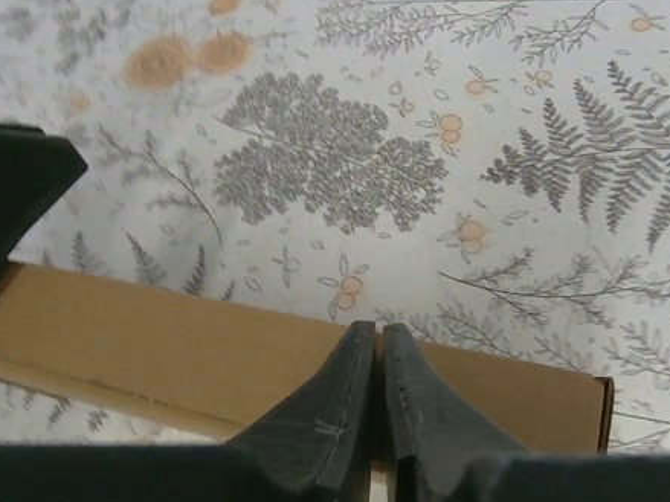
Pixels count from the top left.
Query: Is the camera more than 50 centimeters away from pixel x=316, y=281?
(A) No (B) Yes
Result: A
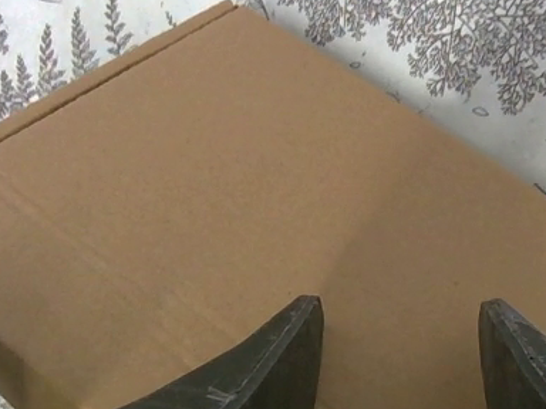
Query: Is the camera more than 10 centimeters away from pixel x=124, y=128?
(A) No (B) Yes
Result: B
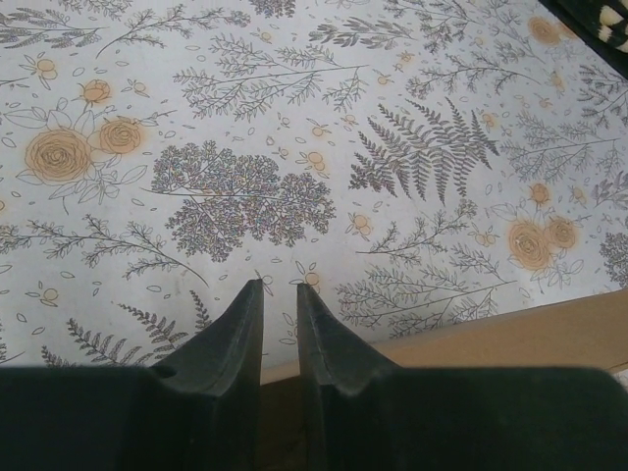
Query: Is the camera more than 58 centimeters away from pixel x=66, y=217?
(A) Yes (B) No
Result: B
